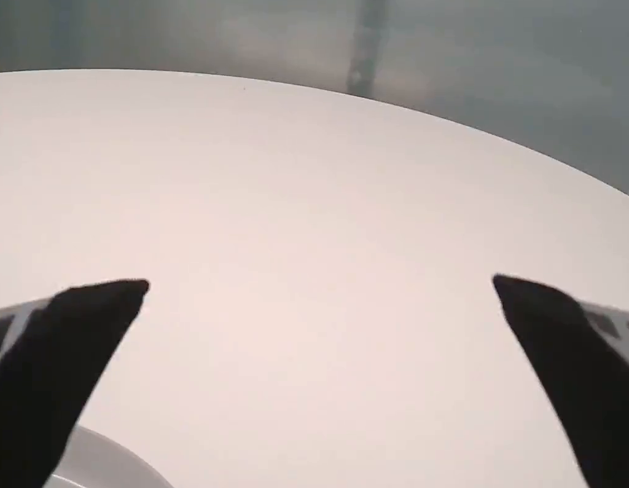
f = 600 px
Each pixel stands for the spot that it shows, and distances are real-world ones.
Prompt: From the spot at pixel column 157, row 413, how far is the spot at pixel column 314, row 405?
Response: 8 cm

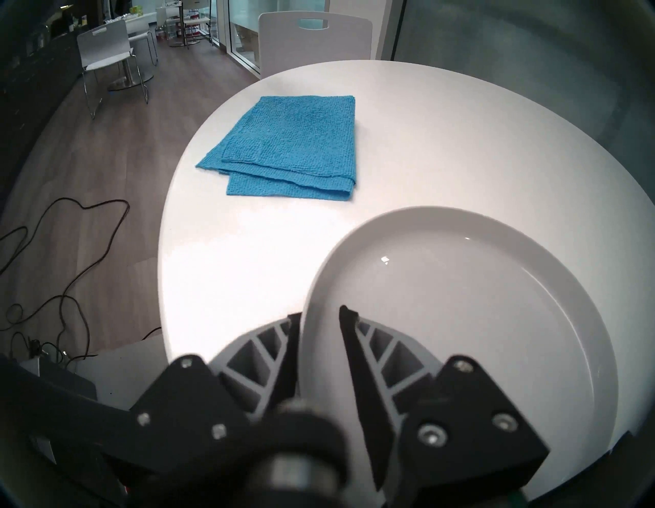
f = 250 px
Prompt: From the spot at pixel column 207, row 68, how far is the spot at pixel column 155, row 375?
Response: 342 cm

